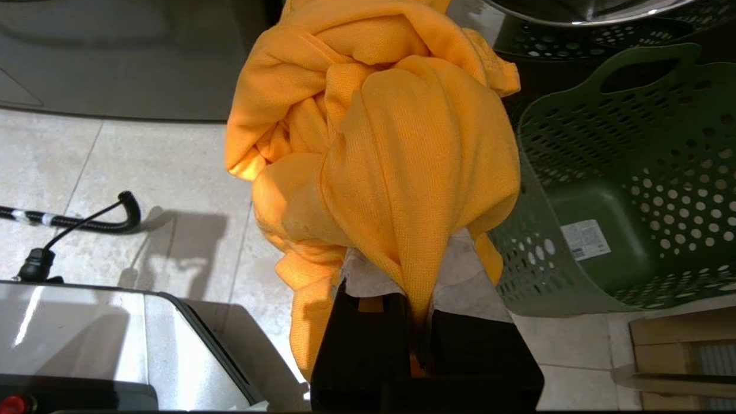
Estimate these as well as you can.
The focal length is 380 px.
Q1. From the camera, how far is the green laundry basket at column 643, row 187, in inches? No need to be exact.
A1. Approx. 28 inches.

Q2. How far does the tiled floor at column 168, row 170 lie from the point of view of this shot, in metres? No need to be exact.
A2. Approx. 0.75 metres.

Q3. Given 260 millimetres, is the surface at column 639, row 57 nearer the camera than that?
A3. No.

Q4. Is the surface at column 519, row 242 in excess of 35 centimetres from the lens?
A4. Yes.

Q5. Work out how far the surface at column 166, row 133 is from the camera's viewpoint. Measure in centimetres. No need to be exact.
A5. Approx. 78 centimetres.

